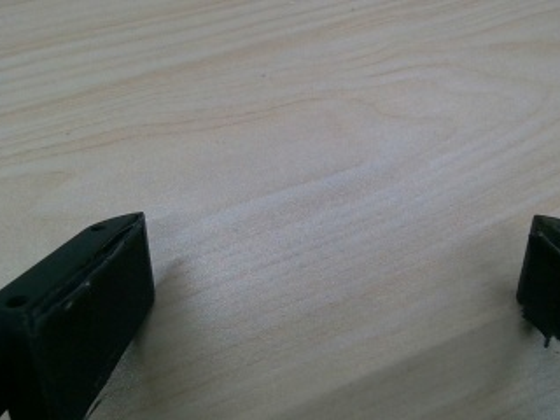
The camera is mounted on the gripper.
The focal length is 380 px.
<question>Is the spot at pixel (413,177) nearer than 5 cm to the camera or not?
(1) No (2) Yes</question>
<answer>(1) No</answer>
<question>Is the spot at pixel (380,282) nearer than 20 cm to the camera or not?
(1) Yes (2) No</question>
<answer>(1) Yes</answer>
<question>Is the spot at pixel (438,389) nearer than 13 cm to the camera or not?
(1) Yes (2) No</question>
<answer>(1) Yes</answer>
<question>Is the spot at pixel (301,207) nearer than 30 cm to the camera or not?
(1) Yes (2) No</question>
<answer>(1) Yes</answer>
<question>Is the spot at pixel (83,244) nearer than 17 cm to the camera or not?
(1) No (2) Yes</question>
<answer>(2) Yes</answer>
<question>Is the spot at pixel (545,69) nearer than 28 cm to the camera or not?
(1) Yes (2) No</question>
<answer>(1) Yes</answer>
